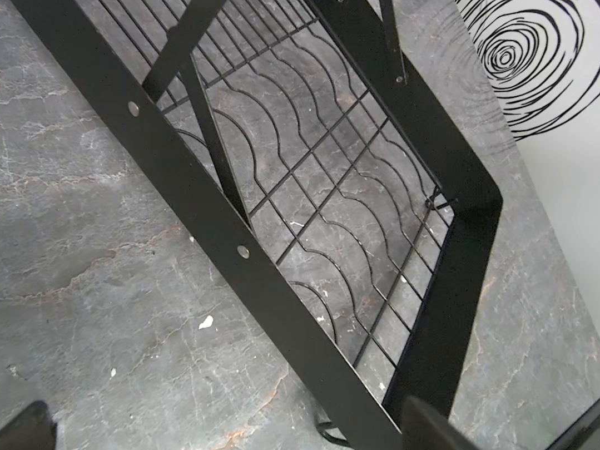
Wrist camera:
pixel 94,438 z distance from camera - 0.185 metres.
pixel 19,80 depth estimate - 0.203 metres.
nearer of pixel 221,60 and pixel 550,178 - Pixel 221,60.
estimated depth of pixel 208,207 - 0.208 metres.
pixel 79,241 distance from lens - 0.204 metres.
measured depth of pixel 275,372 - 0.269 metres.
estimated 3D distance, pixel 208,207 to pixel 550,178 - 0.699 metres.
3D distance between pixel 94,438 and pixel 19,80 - 0.202 metres.
